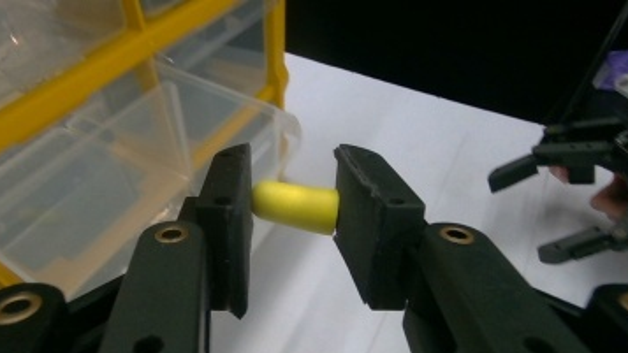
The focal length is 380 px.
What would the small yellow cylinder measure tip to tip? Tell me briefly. It's 2.1cm long.
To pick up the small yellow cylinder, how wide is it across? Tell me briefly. About 1.1cm, judging by the image.
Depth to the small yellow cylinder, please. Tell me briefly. Roughly 9.6cm from the viewpoint.
